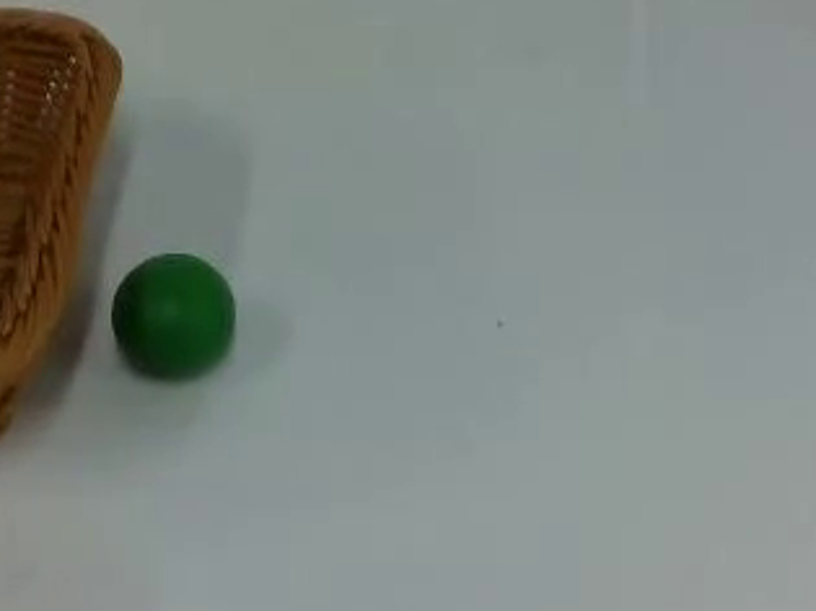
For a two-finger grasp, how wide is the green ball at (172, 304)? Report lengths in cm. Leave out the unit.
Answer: 4.3
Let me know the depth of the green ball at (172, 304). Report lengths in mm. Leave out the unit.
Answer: 553
